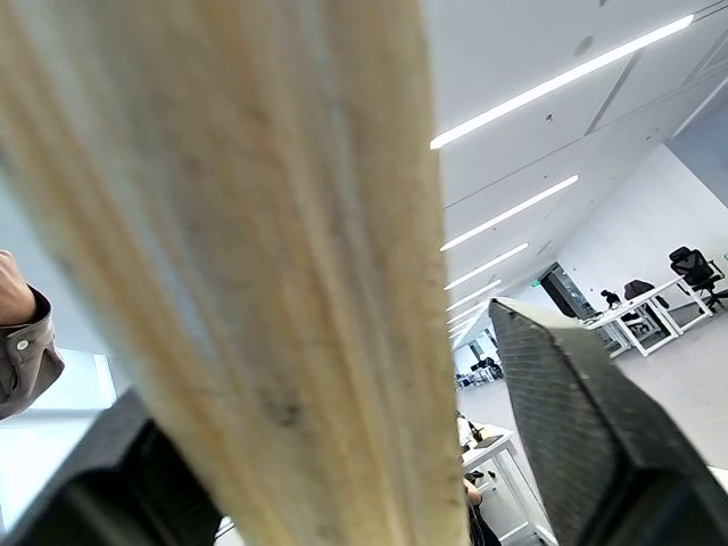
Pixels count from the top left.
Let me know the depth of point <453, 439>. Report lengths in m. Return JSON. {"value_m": 0.063}
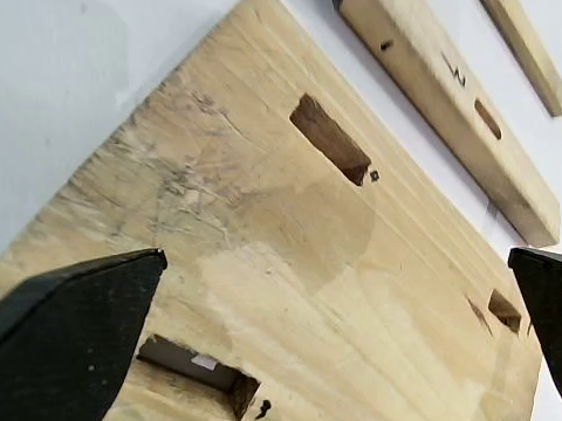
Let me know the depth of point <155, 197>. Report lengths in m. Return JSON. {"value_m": 0.114}
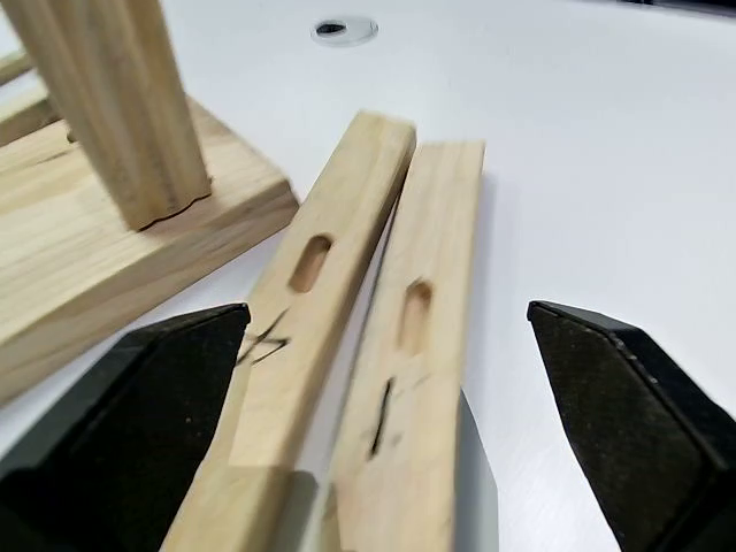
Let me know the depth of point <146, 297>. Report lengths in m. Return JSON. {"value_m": 0.176}
